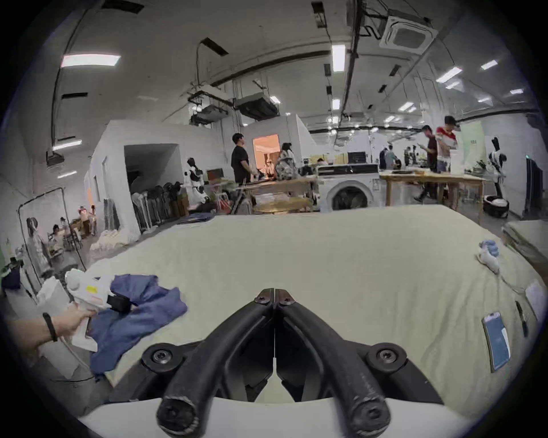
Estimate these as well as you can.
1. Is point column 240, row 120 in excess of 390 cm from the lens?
Yep.
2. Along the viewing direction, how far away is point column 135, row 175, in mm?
Roughly 4378 mm.
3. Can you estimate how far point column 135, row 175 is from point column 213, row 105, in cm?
Roughly 380.9 cm.
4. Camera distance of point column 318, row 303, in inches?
Roughly 13.0 in.
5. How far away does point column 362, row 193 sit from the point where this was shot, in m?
Roughly 1.362 m.
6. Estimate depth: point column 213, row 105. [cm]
Roughly 452.3 cm.
